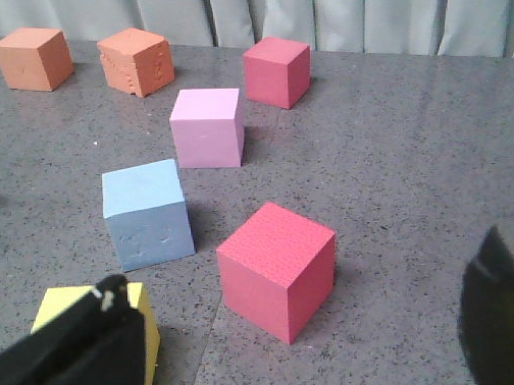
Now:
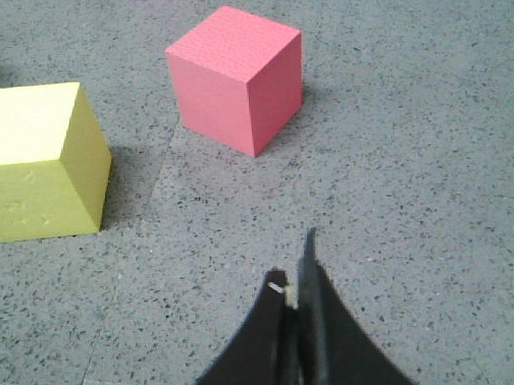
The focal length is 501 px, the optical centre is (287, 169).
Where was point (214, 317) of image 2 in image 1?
out of view
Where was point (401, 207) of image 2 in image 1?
out of view
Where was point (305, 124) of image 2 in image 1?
[336, 309]
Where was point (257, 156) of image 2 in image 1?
[292, 343]
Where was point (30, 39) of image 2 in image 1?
[93, 206]
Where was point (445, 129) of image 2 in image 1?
hidden
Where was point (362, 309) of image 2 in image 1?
out of view
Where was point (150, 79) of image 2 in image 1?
[197, 254]
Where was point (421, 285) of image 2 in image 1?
out of view
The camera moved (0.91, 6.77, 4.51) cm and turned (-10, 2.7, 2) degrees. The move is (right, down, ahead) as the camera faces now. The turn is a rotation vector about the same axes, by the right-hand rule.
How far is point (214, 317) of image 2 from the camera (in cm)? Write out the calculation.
Match in image 1: out of view, so can't triangulate
Depth ≈ 25.1 cm
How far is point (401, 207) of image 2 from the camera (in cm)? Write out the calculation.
Match in image 1: out of view, so can't triangulate
Depth ≈ 29.5 cm
